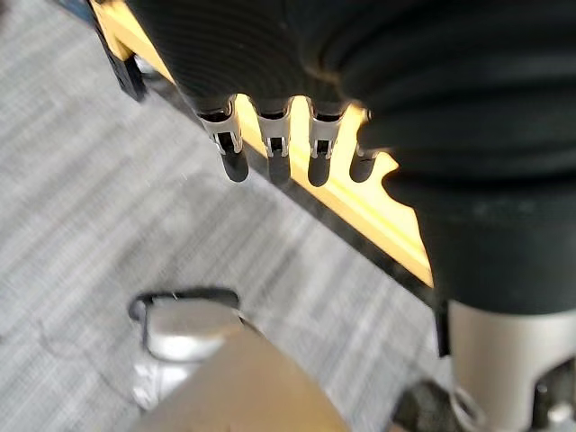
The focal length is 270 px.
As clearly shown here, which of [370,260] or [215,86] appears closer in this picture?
[215,86]

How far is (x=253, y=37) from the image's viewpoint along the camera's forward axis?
0.067 metres

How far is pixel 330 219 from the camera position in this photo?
0.629 meters

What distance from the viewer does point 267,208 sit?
23.29 inches

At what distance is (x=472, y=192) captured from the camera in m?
0.052

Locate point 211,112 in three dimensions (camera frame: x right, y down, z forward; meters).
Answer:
(-0.036, -0.047, 0.113)

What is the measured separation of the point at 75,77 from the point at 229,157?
24.80 inches

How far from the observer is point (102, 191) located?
0.526 m

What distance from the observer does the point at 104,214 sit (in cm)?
51.9

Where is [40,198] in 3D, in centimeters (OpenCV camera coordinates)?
(-47.1, -4.9, 49.9)

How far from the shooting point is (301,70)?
7.7 cm

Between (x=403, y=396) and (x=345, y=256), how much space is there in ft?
1.046

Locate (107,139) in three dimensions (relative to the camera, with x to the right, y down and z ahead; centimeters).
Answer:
(-38.0, -17.2, 54.7)

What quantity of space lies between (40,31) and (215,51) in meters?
0.790

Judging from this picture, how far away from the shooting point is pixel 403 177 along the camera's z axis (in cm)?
6.3

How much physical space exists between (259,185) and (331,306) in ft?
0.997

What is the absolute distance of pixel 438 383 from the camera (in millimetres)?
620

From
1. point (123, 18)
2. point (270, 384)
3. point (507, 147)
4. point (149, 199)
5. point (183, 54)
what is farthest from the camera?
point (149, 199)

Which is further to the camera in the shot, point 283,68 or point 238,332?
point 238,332

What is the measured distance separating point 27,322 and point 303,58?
2.055ft

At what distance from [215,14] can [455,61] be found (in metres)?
0.052

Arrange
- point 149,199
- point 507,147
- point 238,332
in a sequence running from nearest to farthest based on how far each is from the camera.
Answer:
point 507,147, point 238,332, point 149,199

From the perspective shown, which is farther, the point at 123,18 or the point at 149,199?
the point at 149,199
